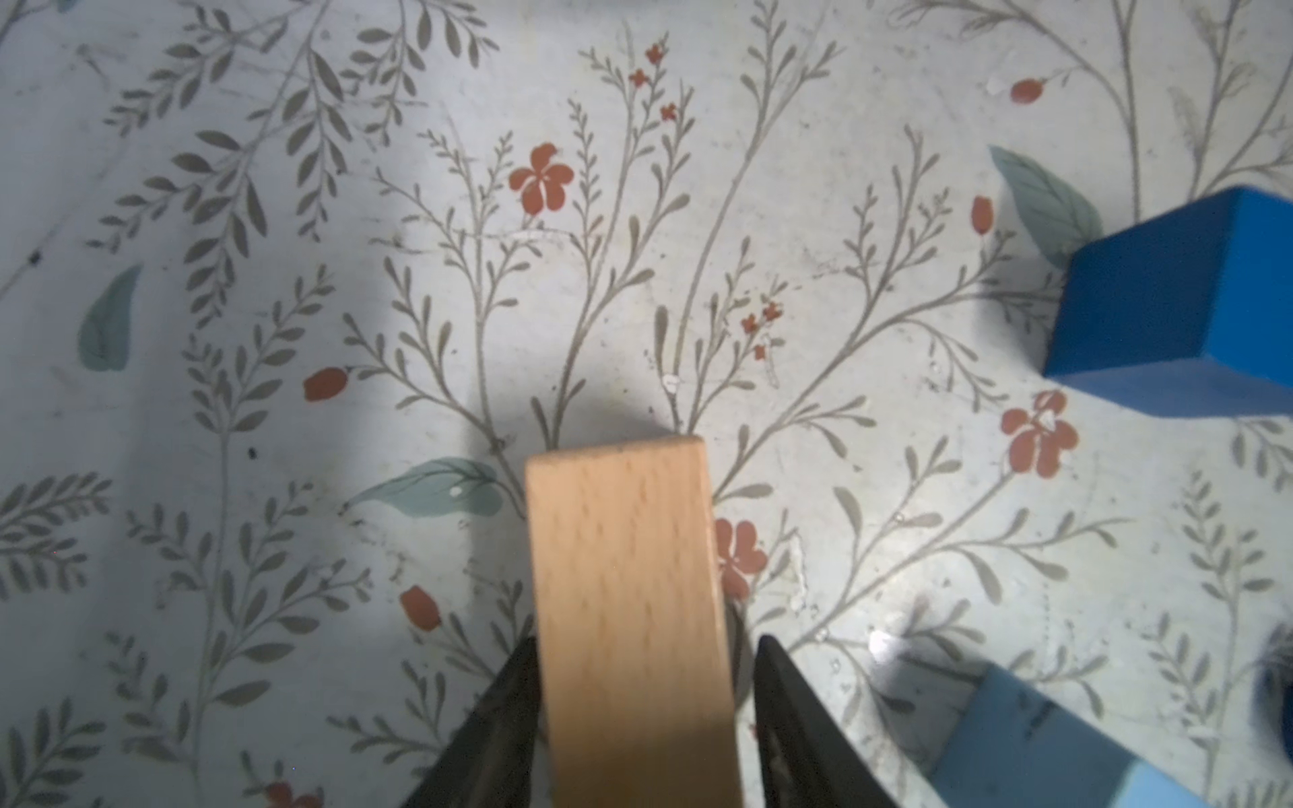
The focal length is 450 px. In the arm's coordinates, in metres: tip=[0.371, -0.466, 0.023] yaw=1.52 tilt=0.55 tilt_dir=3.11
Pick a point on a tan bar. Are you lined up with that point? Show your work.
Tan bar: at (630, 594)
Where the gripper would land: (643, 666)
Error right in the image ~ -0.002 m
Error up in the image ~ 0.022 m
Image right, in the arm's axes = (cos(yaw), sin(yaw)) = (cos(1.52), sin(1.52)) = (0.051, 0.999)
Image up, in the arm's axes = (-sin(yaw), cos(yaw)) = (-0.999, 0.051)
Move = error right * image right + error up * image up = -0.002 * (0.051, 0.999) + 0.022 * (-0.999, 0.051) = (-0.022, -0.001) m
New position = tip + move = (0.371, -0.466) + (-0.022, -0.001) = (0.349, -0.467) m
Distance to move = sqrt((-0.022)**2 + (-0.001)**2) = 0.022 m
Lined up (within 0.02 m)? 0.022 >= 0.02, so no
